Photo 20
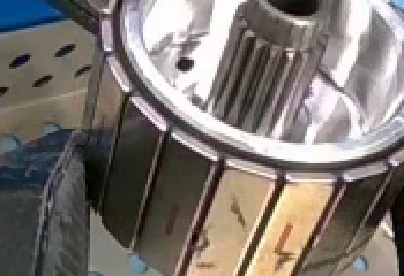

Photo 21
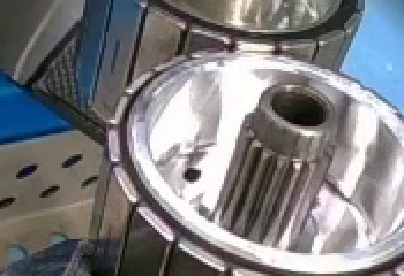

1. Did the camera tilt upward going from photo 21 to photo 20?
no
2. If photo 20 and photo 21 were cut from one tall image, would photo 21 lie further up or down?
up
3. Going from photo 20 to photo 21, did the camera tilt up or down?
up
